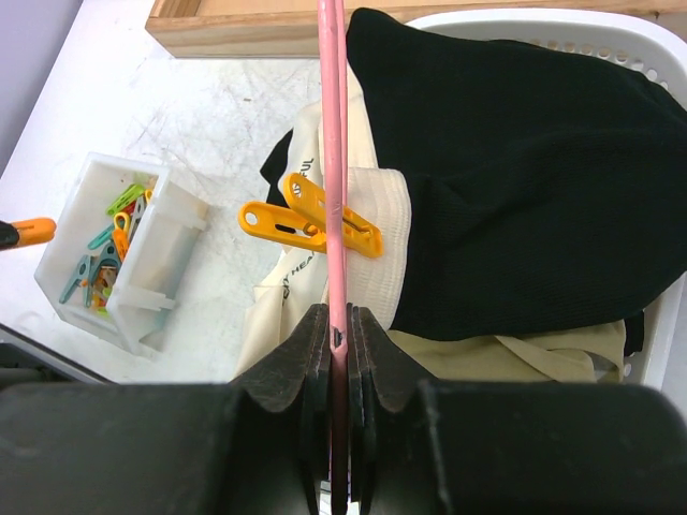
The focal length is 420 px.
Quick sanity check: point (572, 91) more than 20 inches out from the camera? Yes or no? No
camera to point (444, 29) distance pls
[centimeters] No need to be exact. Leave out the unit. 32
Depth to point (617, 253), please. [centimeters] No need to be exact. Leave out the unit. 19
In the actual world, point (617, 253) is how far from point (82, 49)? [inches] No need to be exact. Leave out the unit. 30
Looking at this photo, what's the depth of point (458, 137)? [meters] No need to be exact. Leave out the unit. 0.23
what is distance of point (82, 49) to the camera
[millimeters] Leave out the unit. 633
